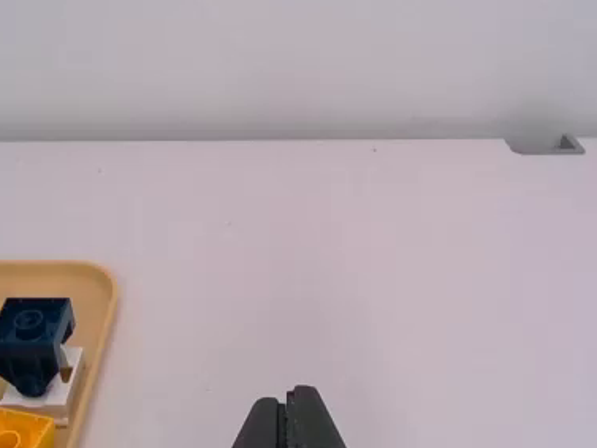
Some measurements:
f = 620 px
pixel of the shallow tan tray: 97,320
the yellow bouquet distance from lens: Yellow bouquet not found.
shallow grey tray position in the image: No shallow grey tray visible.
